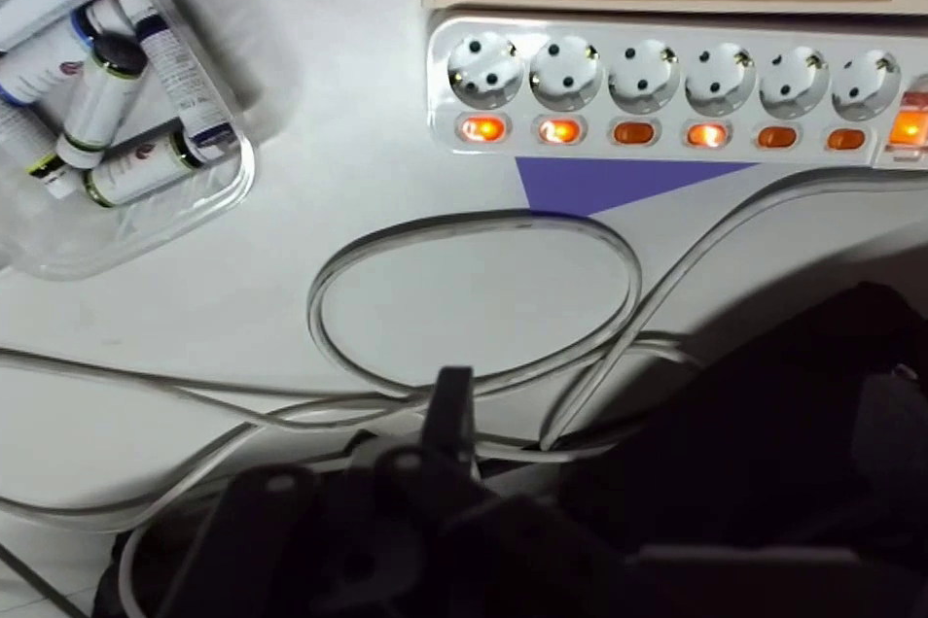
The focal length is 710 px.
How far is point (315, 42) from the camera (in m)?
0.389
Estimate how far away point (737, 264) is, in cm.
49.6
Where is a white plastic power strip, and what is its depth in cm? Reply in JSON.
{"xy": [701, 89], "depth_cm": 39.8}
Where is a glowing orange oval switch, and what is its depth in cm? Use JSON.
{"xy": [844, 140], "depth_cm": 41.2}
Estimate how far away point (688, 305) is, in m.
0.511
